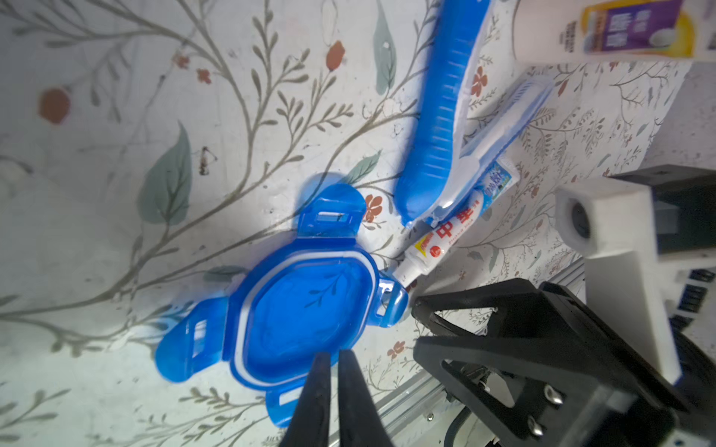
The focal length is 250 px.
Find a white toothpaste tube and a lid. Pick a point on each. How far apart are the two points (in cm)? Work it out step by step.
White toothpaste tube: at (426, 252), depth ≈ 15.2 cm
Lid: at (302, 306), depth ≈ 12.4 cm
Gap in the image plane ≈ 7.4 cm
Depth gap = 15.2 - 12.4 = 2.8 cm
Total distance = √(gap in the image plane² + depth gap²) = √(7.4² + 2.8²) = 7.9 cm
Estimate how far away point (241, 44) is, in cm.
7.9
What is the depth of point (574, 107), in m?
0.215
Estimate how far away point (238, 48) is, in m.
0.079
